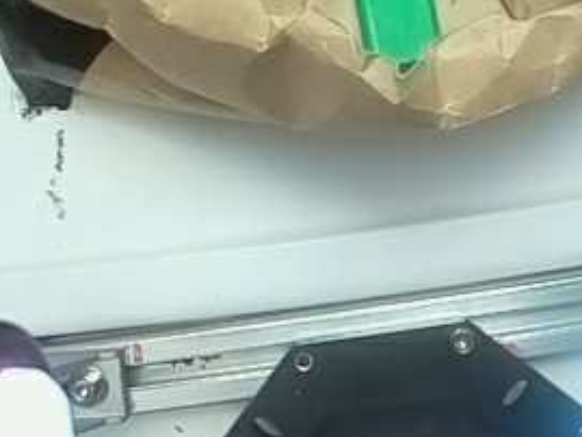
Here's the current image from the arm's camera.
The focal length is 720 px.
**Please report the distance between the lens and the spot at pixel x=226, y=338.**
The estimated depth of the spot at pixel x=226, y=338 from the camera is 0.299 metres.

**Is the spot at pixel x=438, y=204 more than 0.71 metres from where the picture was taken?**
No.

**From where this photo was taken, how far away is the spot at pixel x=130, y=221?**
Along the camera's viewing axis, the spot at pixel x=130, y=221 is 0.297 metres out.

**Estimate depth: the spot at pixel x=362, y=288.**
The camera sees the spot at pixel x=362, y=288 at a depth of 0.292 metres.

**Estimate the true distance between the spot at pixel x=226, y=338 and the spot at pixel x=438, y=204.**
distance from the spot at pixel x=226, y=338 to the spot at pixel x=438, y=204 is roughly 0.101 metres

